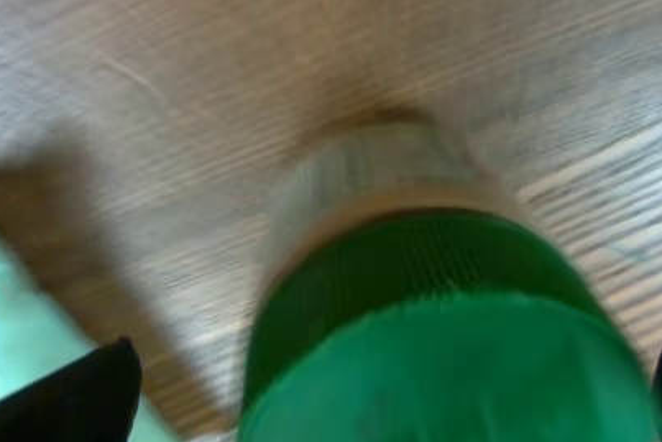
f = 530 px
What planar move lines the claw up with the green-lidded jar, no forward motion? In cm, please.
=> 0.7 to the right, 1.9 up
